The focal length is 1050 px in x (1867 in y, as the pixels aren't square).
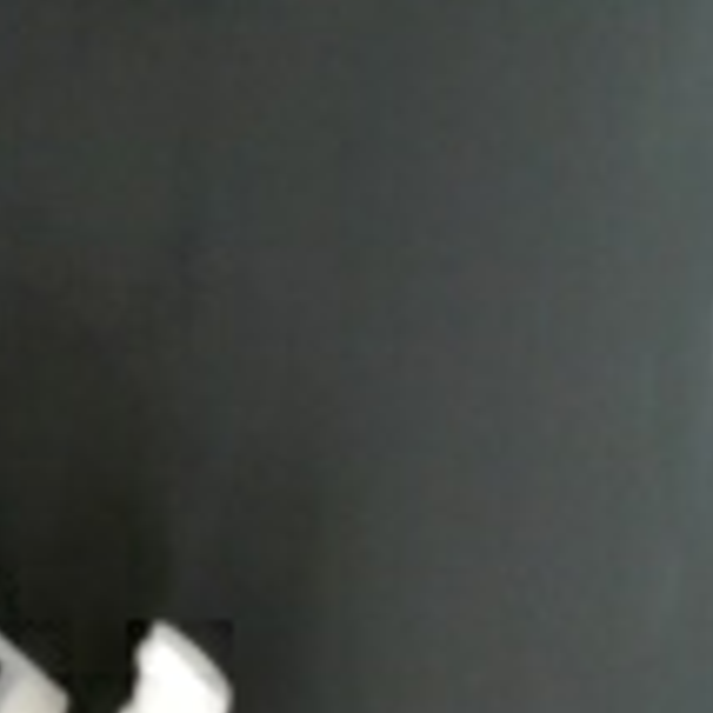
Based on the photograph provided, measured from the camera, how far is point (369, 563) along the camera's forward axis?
165mm

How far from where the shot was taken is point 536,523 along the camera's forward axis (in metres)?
0.167

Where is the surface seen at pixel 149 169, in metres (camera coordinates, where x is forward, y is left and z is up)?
(0.160, 0.032, 0.016)

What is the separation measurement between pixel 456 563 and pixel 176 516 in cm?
4.4

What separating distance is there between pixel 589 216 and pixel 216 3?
0.060 m

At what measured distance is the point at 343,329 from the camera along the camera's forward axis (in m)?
0.164

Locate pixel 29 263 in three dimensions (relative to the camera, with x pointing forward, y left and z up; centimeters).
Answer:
(15.8, 5.0, 0.8)

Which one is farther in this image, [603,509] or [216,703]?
[603,509]

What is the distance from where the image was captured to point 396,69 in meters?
0.164

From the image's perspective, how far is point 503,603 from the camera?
167mm

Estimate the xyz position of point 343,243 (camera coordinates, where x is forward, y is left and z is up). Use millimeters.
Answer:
(163, 2, 10)

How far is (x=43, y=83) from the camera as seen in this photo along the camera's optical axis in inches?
6.22

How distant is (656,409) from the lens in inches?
6.65

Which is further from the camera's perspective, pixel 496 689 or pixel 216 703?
pixel 496 689

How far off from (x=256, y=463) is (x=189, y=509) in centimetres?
1.1

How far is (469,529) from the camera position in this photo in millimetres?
166

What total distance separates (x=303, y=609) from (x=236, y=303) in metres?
0.029

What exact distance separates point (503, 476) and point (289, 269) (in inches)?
1.49

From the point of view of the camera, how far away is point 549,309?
0.167m
